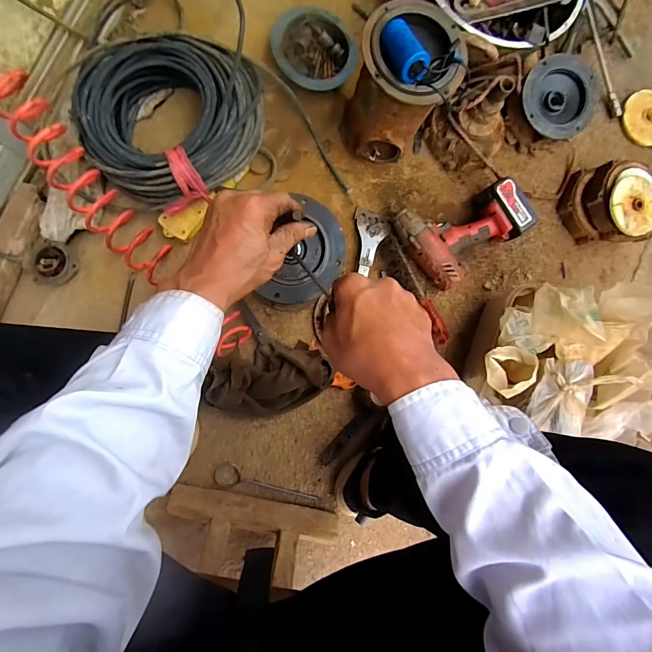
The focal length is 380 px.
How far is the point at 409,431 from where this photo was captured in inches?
9.63

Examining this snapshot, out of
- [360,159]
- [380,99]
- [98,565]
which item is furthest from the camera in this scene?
[360,159]

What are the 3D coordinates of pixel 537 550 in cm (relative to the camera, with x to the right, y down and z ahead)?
(11.2, 11.8, 20.0)

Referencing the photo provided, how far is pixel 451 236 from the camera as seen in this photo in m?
0.69

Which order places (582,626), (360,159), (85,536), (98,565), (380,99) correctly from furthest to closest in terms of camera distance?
(360,159) > (380,99) > (98,565) > (85,536) > (582,626)

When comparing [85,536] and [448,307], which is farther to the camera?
[448,307]

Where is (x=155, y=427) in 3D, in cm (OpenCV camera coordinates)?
(-12.6, 7.5, 28.0)

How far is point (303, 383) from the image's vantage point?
2.103 ft

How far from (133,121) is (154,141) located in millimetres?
44

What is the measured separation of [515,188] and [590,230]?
0.19m

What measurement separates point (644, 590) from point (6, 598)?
1.045 ft

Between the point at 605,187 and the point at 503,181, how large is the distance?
8.03 inches

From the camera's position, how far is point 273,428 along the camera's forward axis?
2.205 feet

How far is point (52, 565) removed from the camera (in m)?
0.23

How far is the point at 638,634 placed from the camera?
186 mm

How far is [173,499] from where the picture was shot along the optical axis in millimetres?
624

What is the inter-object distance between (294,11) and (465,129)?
36.0 cm

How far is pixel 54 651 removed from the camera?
21.9cm

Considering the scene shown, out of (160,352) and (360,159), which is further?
(360,159)

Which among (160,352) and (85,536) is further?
(160,352)

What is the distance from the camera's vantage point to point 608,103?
2.582 feet

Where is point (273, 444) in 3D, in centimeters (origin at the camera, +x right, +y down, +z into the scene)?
(-9.2, 20.9, 67.1)

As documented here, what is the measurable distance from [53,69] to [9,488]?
75.7cm
